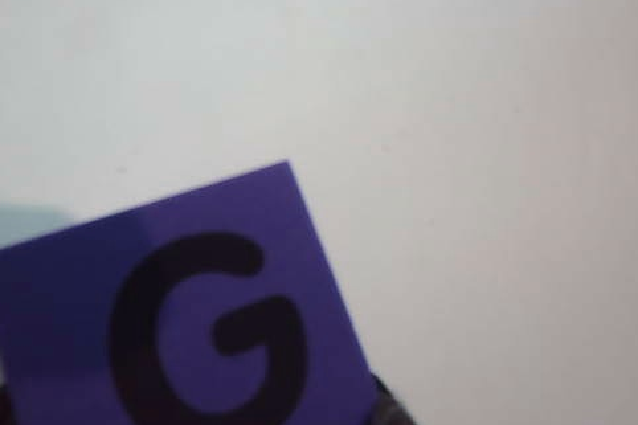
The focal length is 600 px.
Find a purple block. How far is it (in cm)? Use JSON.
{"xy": [174, 334], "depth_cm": 8.6}
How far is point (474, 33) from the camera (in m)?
0.187
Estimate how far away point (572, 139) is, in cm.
18.5
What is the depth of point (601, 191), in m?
0.183
